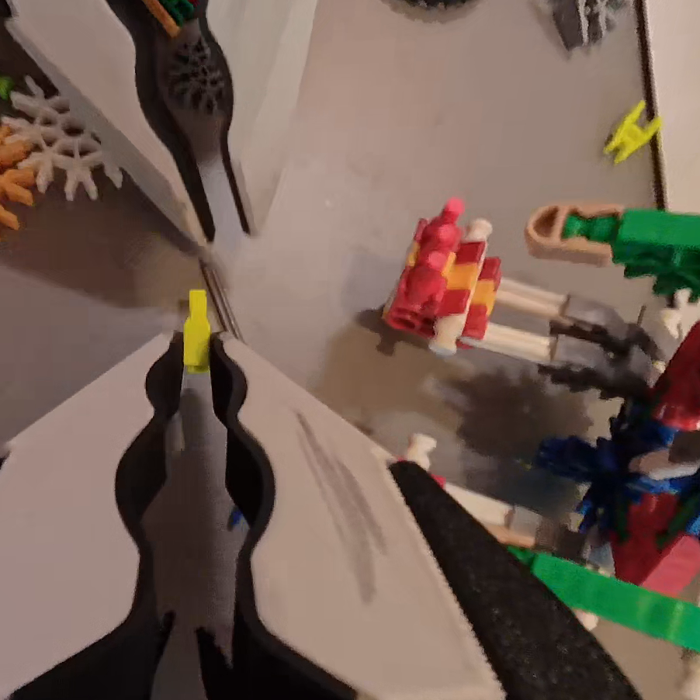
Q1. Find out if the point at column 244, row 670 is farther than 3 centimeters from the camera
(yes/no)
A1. Yes.

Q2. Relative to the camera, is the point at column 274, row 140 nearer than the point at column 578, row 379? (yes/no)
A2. Yes.

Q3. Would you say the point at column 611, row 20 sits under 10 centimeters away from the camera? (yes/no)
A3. No.

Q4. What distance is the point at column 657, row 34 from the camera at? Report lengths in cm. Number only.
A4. 24.3

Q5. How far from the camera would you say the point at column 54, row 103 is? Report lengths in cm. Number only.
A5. 16.5

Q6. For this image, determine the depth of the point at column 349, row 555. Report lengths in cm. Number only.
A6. 8.0

